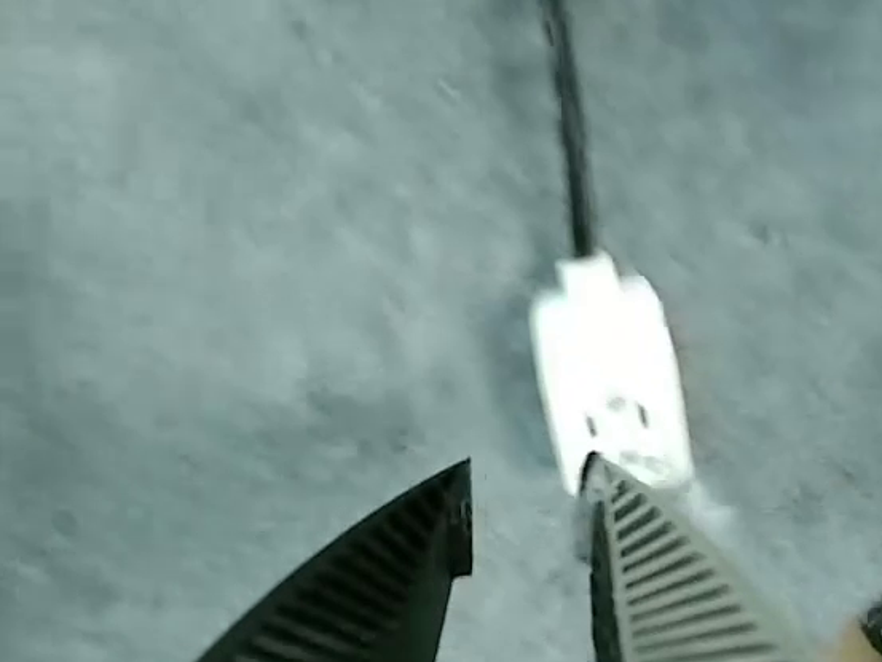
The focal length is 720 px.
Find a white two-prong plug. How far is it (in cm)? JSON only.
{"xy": [611, 390], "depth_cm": 16.4}
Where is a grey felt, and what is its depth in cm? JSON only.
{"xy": [281, 217], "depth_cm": 16.5}
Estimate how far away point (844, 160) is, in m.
0.16
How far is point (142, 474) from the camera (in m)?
0.20
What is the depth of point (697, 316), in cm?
17.4
